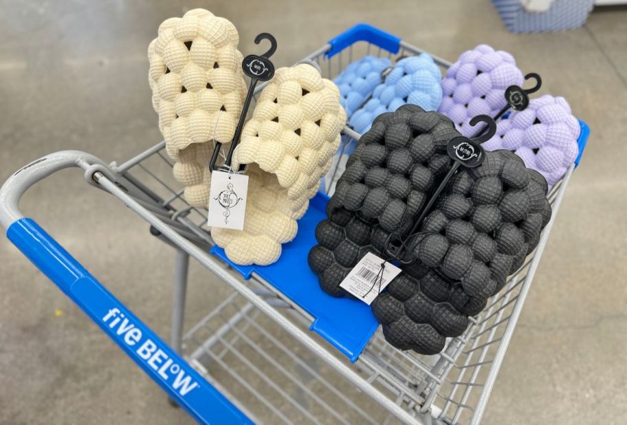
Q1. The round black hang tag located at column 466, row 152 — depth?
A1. 0.654 m

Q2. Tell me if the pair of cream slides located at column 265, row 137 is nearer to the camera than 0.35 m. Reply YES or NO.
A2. NO

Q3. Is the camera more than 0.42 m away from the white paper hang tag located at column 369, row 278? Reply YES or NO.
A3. YES

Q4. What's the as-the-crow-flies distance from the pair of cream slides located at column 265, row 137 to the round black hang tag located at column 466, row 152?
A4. 0.228 m

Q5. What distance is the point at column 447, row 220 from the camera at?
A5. 0.663 m

